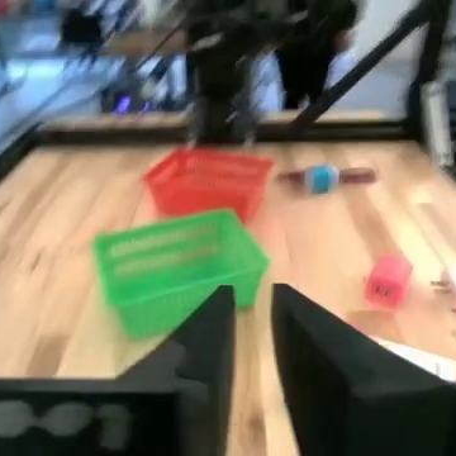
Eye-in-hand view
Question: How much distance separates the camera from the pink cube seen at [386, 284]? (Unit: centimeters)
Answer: approx. 39.8 cm

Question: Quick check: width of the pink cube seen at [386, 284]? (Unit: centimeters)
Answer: approx. 3.7 cm

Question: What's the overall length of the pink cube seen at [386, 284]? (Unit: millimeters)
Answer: approx. 51 mm

